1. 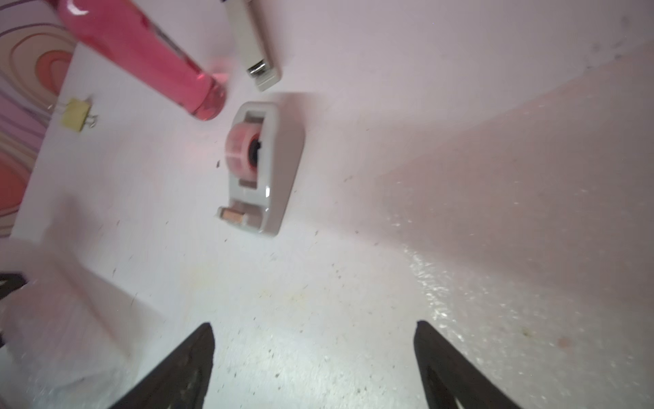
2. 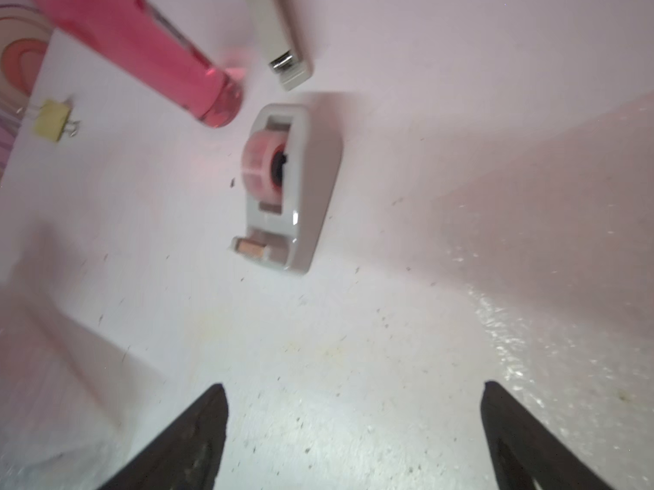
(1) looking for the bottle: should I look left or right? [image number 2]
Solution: left
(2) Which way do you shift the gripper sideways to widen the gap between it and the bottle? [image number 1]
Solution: right
